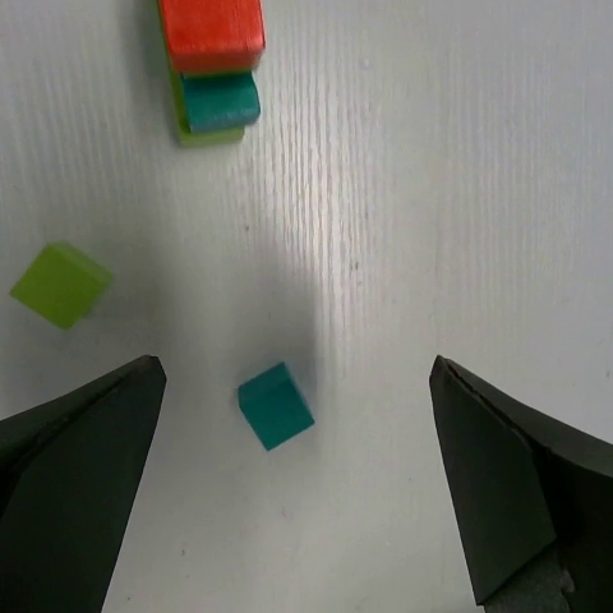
- One statement says the small red cube at (212, 35) is right of the image centre; another says it is left. Which should be rejected, the first or the second?
= the first
- If y counts upward from the bottom of the image, does min(y of the small red cube at (212, 35), y of the teal cube at (272, 405)) equal the y of the small red cube at (212, 35)?
= no
- Because of the small red cube at (212, 35), which side of the frame is the risky lane, right or left?
= left
